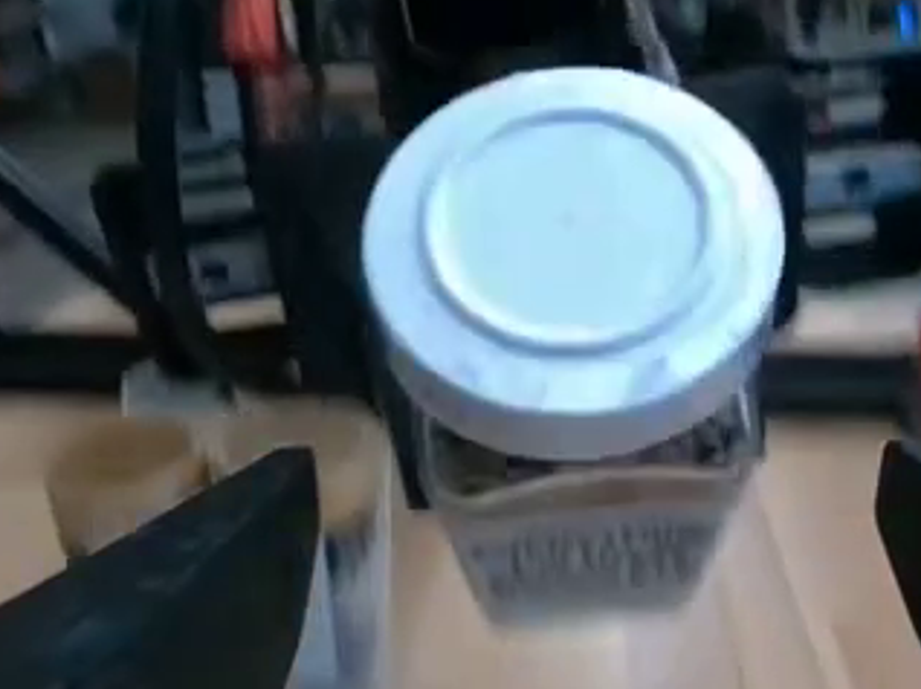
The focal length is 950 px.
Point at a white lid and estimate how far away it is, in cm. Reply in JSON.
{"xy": [574, 221], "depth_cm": 10.7}
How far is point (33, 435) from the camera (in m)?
0.615
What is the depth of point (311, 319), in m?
0.206
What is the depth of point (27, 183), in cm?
60.8
